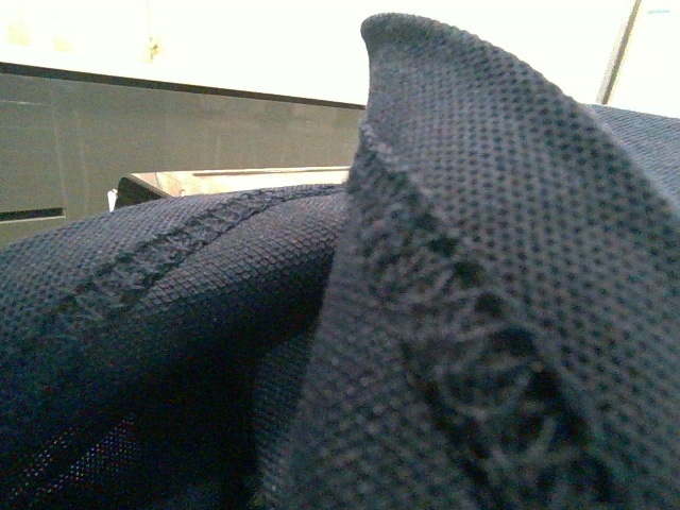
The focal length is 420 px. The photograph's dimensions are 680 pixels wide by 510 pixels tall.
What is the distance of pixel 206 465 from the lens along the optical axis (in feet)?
0.246

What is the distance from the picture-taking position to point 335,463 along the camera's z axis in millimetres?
57

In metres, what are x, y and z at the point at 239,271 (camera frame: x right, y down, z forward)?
(-0.015, 0.002, 0.062)

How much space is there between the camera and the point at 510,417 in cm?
5.1

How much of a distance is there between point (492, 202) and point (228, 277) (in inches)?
1.48

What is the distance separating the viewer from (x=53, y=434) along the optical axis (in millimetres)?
61

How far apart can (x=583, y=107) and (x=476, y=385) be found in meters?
0.039

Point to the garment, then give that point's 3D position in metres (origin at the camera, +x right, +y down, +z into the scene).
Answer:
(458, 320), at (0.015, 0.008, 0.053)

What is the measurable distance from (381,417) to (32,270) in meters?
0.052

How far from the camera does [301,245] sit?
64 millimetres

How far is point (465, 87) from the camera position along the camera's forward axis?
6.0 centimetres

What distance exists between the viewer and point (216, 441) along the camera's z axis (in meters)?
0.074

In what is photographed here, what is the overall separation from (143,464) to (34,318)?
0.088 feet

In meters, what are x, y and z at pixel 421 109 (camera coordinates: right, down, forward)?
(0.012, -0.022, 0.061)

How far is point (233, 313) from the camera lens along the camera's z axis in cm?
6.2
